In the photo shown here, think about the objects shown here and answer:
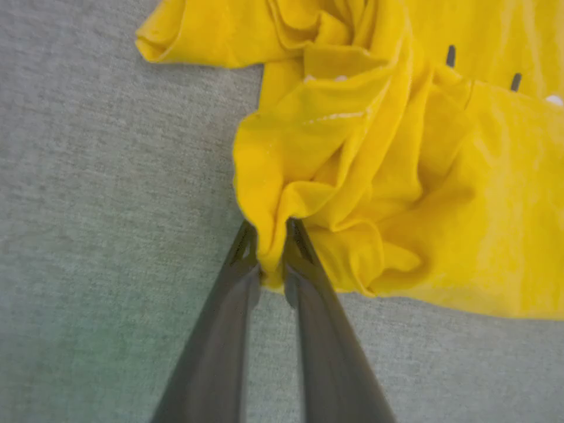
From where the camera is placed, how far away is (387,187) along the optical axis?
0.104 meters

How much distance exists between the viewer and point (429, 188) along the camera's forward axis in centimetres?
11.1

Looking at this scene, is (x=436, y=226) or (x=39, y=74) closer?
(x=39, y=74)

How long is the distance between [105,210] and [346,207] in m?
0.078

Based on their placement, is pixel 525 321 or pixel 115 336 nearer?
pixel 115 336

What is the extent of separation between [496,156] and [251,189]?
0.313ft

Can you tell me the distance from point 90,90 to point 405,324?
0.141 m

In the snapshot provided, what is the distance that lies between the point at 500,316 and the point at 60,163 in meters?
0.180

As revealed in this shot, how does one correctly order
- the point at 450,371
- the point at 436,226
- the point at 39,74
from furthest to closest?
the point at 450,371 > the point at 436,226 > the point at 39,74

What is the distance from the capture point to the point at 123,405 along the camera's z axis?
0.094m

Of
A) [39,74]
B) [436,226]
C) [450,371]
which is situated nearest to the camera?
[39,74]

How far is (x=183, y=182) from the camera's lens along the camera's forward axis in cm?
9.2

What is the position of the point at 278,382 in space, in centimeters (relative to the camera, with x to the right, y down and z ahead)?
(-0.2, 6.3, 10.8)

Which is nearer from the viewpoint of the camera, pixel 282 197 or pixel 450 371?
pixel 282 197

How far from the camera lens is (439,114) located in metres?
0.106

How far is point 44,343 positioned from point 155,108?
0.272ft

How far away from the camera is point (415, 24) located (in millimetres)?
105

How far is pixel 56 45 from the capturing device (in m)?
0.078

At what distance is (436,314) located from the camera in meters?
0.124

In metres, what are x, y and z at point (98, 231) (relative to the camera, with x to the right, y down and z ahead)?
(-0.058, 0.006, 0.086)

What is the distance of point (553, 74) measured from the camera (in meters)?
0.126

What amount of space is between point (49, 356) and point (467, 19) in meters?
0.193

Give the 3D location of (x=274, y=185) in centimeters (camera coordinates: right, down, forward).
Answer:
(-0.2, -0.8, 9.1)
